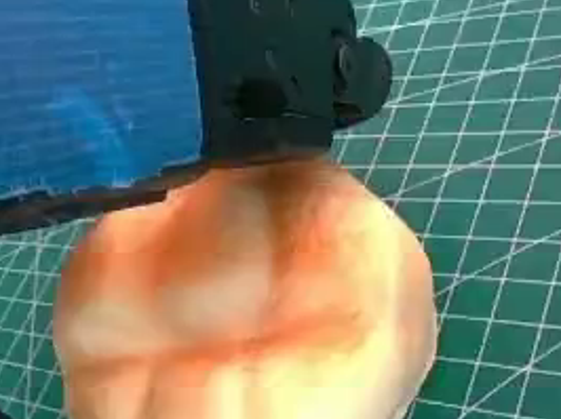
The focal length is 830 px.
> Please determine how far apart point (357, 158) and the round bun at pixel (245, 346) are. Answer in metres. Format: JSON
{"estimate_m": 0.087}
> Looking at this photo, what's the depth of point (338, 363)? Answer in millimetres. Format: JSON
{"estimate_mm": 139}
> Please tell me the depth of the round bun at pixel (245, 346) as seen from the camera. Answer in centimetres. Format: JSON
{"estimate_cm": 13.9}
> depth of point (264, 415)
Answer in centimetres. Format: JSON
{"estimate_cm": 13.5}
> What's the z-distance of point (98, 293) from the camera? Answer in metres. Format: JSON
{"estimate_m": 0.151}
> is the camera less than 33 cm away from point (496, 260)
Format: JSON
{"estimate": true}
